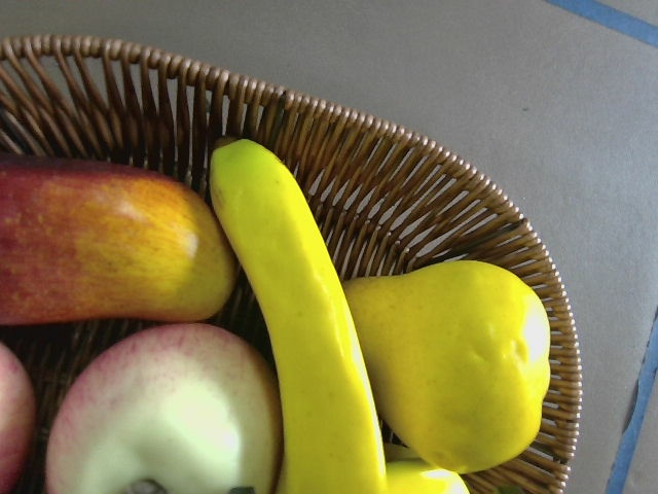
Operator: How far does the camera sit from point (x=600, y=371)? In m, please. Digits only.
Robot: 0.250
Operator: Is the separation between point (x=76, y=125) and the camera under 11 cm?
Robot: no
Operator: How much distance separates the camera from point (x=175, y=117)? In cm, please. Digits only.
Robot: 18.3
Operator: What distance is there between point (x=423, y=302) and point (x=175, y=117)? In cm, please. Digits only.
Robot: 11.6
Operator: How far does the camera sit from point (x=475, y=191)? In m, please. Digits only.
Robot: 0.189
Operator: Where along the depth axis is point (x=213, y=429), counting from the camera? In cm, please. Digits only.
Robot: 14.0
